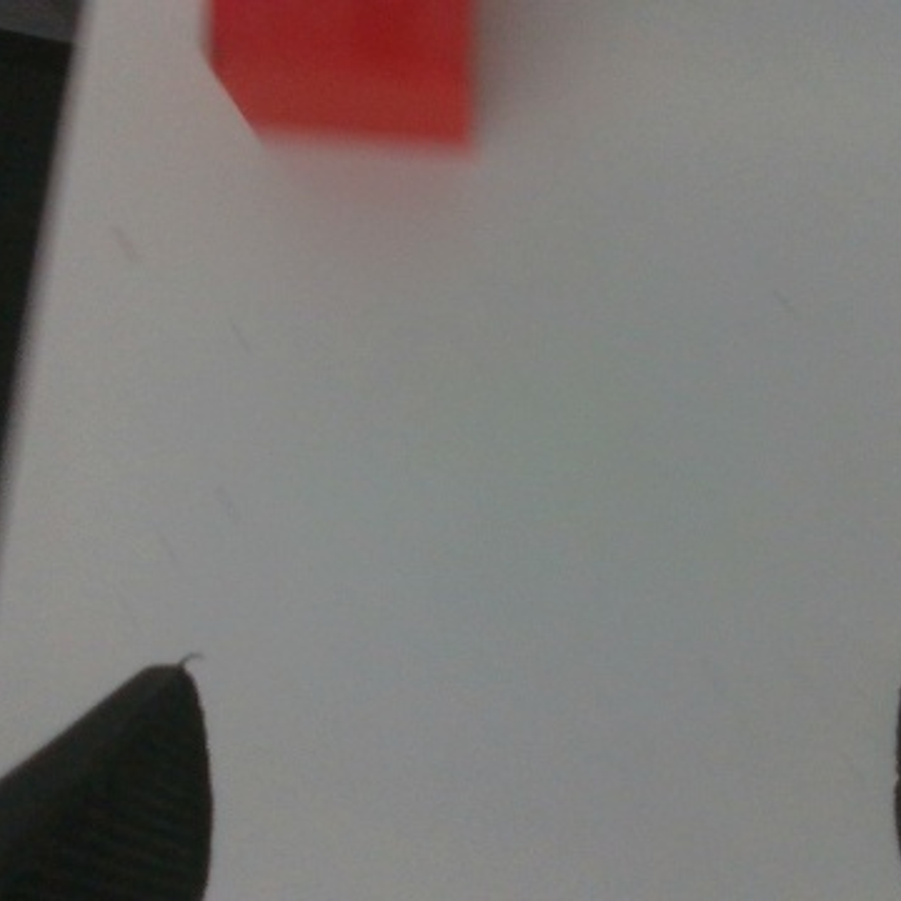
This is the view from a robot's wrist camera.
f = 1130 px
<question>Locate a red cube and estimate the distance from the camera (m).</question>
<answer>x=346, y=71, 0.226m</answer>
